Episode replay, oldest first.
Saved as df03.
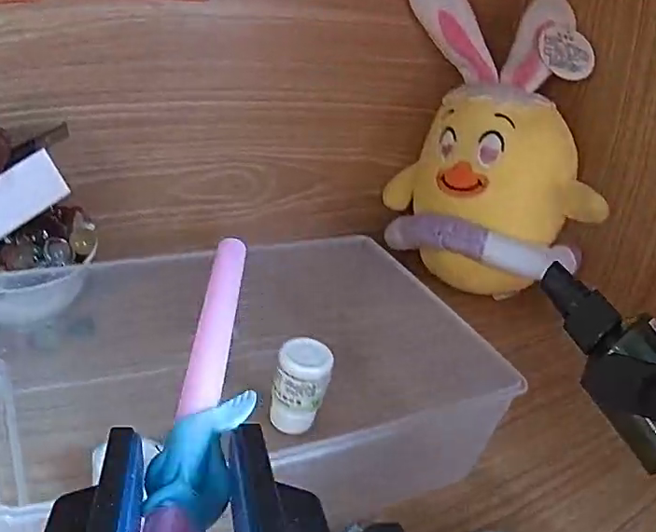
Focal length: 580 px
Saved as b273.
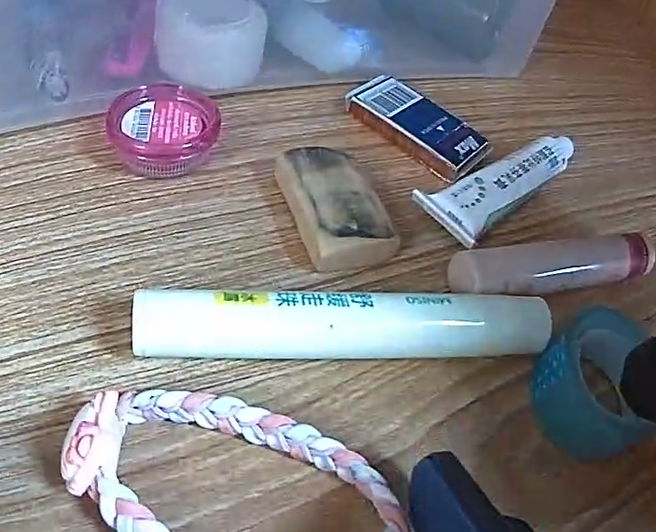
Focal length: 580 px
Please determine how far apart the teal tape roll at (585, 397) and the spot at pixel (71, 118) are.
Approximately 6.7 inches.
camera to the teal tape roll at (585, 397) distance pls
Approximately 5.1 inches.
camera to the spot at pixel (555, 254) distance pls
Approximately 6.5 inches.
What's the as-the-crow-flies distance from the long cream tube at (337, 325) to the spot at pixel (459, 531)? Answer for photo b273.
Approximately 2.1 inches.
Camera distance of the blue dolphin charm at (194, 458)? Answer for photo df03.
Approximately 4.3 inches.
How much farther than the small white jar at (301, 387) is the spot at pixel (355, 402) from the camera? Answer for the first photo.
Approximately 2.2 inches.
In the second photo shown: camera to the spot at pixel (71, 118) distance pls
Approximately 6.6 inches.
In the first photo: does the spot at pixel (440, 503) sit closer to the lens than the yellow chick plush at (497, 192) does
Yes.
